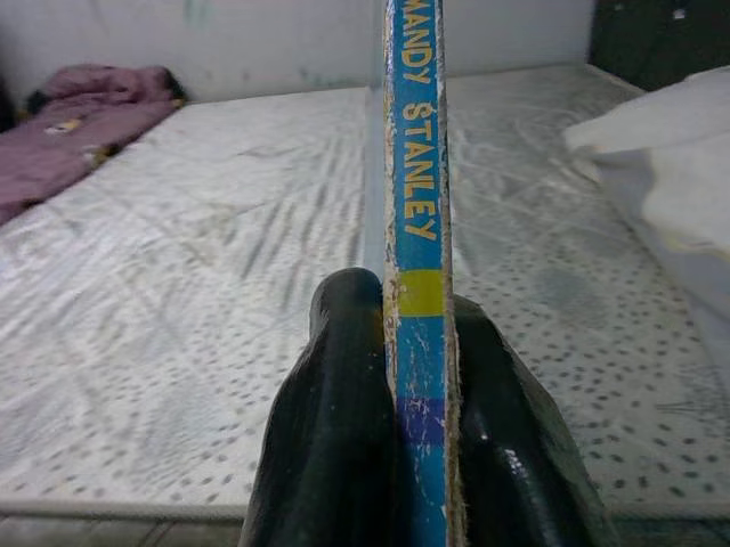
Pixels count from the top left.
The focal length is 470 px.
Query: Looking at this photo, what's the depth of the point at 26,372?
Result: 0.482 m
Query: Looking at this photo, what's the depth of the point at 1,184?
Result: 0.928 m
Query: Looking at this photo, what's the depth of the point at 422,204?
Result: 0.070 m
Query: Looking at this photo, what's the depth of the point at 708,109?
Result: 0.519 m
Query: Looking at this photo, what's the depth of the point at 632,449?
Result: 0.342 m
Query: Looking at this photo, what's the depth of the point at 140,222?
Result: 0.763 m
